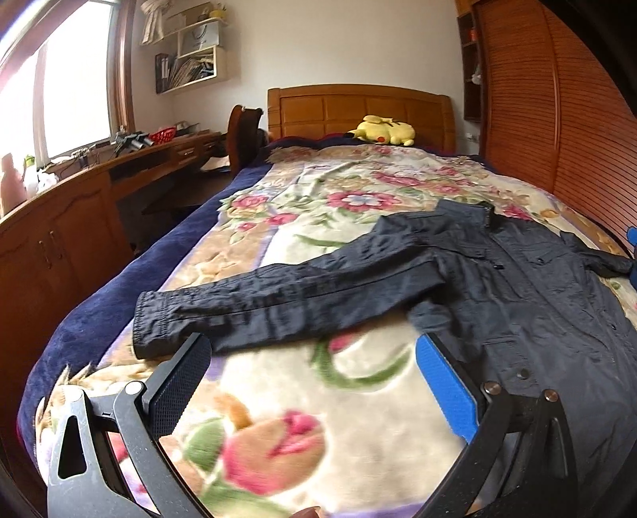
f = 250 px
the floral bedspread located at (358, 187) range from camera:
75.0 centimeters.
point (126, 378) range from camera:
19.6 centimeters.
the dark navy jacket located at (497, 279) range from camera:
30.9 centimeters.
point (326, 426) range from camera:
16.9 centimeters.
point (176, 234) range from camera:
50.8 centimeters.
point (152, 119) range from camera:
130.7 centimeters.
